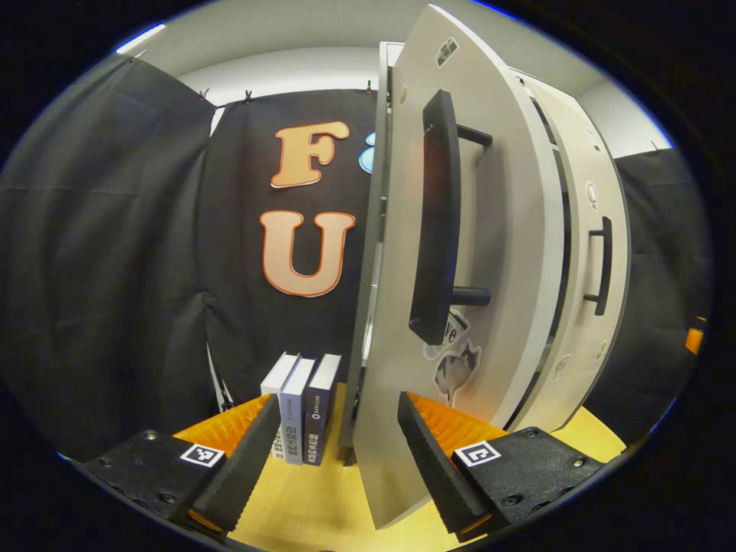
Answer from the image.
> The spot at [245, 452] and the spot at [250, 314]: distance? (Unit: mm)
815 millimetres
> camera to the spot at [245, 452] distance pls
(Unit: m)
0.068 metres
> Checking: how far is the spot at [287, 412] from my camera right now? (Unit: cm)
33.7 centimetres
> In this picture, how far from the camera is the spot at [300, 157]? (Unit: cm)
76.3 centimetres
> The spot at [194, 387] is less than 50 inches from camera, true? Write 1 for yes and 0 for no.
1
